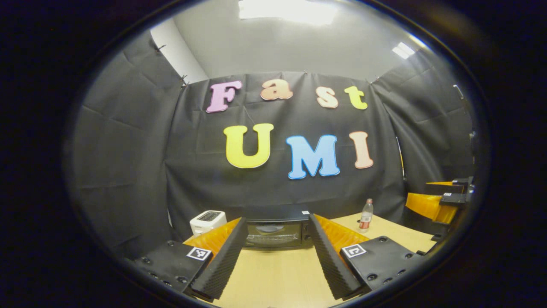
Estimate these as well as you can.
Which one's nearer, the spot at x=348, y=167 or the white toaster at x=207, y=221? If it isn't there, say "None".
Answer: Going with the white toaster at x=207, y=221.
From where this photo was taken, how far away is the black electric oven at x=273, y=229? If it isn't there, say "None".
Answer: About 49.7 centimetres.
